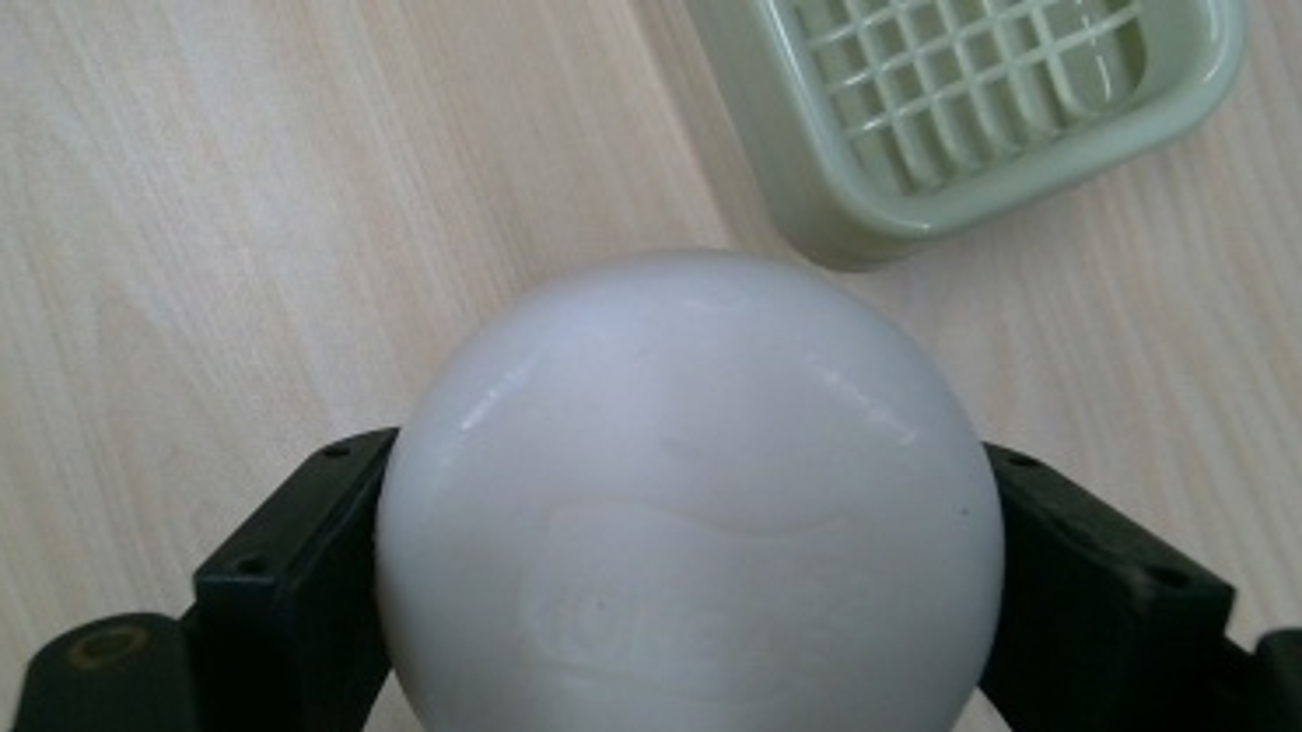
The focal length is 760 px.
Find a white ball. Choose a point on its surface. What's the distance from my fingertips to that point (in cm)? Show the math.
Where the fingertips would meet: pixel (650, 464), depth ~ 11.2 cm
White ball: pixel (691, 534), depth ~ 6.7 cm
Ahead = object depth - fingertip depth = 6.7 - 11.2 = -4.5 cm
Right of the fingertips ~ 0.0 cm
Down from the fingertips ~ 0.4 cm
Total distance = sqrt(ahead**2 + right**2 + down**2) = sqrt((-4.5)**2 + 0.0**2 + 0.4**2) = 4.5 cm
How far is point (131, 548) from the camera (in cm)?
17.6
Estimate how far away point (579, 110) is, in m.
0.171
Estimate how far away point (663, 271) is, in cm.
7.2
